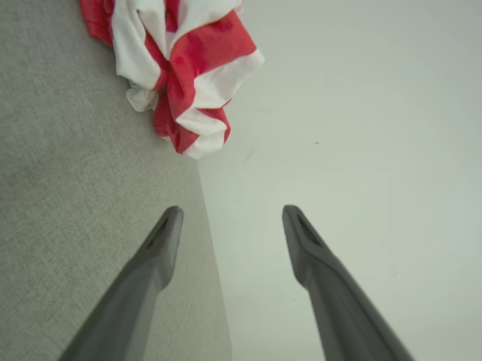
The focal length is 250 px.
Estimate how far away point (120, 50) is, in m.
0.146
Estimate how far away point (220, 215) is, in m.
0.681
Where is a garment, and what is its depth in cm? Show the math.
Position in the image: (189, 56)
Opposite edges: (129, 82), (248, 34)
Size in pixels = sqrt((248 - 129)^2 + (82 - 34)^2) = 128 px
Actual size: about 8.6 cm
Depth = focal length * actual size / size in pixels = 250 * 8.6 / 128 = 16.8 cm
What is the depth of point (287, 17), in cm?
44.0
